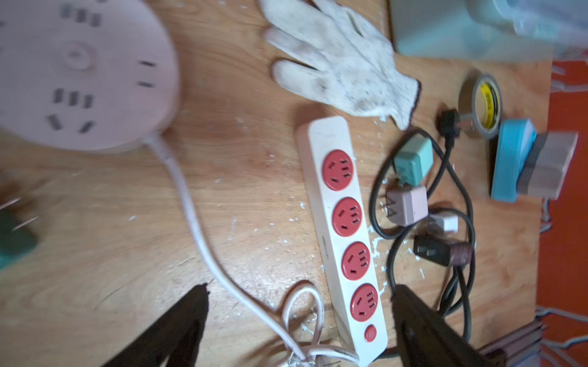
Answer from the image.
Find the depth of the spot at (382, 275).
Estimated at 27.1 centimetres.

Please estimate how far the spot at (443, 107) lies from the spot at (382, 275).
I'd say 25.0 centimetres.

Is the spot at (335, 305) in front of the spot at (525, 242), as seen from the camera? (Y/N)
Y.

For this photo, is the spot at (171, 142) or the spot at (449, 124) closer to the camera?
The spot at (171, 142) is nearer the lens.

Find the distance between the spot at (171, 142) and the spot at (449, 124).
It's about 34.2 centimetres.

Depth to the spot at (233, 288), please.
Roughly 18.4 centimetres.

